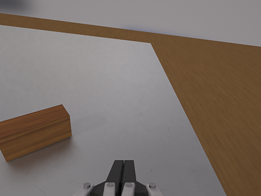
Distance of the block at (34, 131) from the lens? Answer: 8.6 in
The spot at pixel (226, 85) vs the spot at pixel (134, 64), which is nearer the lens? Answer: the spot at pixel (134, 64)
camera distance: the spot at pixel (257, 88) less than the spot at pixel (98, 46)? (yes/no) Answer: no
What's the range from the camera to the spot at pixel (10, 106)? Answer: 12.0 in
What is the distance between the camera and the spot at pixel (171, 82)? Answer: 83.6 in
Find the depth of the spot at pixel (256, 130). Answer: 60.6 in
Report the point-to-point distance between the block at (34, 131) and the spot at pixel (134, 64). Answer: 15.4 in
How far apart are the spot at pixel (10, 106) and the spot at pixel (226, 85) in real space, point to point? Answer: 100.0 in
